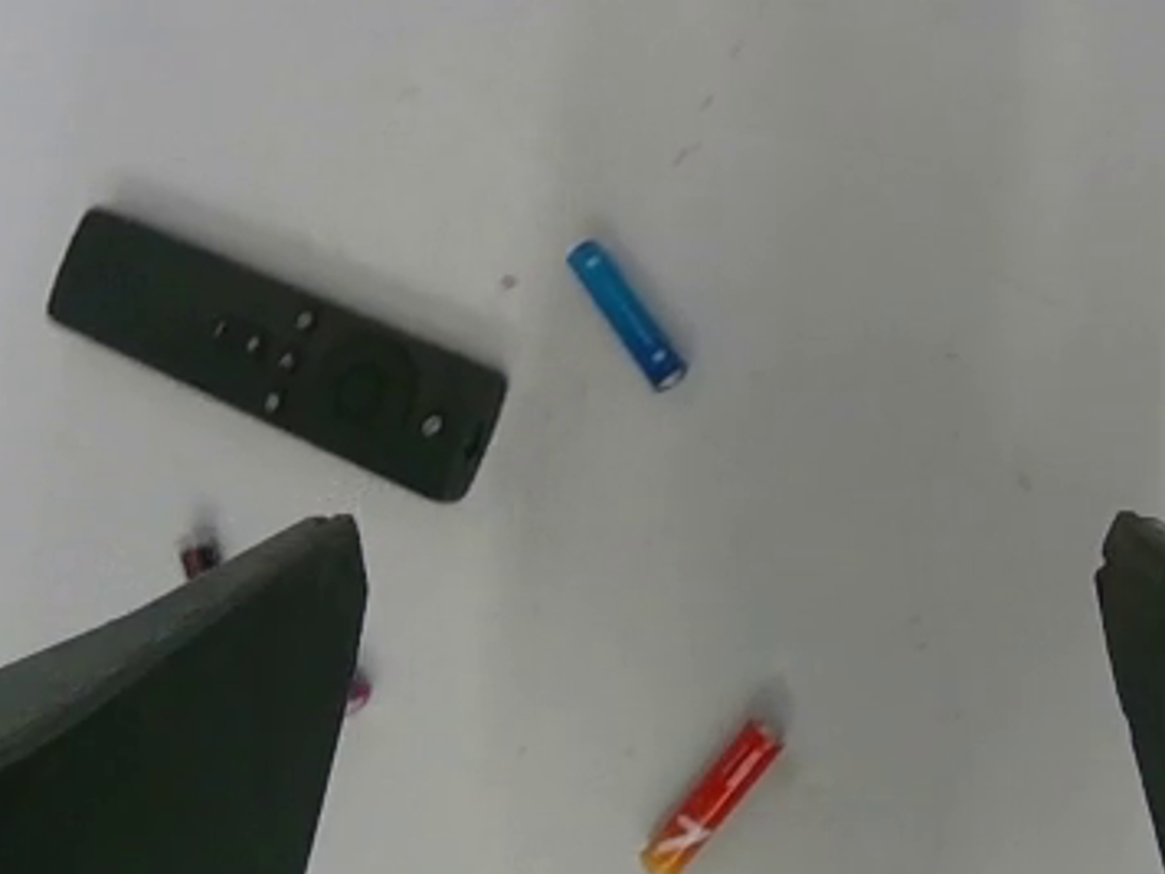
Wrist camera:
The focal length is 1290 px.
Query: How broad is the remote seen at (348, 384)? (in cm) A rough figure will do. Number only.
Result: 4
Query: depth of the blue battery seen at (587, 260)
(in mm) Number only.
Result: 325
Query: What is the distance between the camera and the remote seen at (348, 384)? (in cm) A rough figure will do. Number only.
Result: 34
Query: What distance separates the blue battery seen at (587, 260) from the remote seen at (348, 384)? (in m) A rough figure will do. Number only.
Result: 0.07
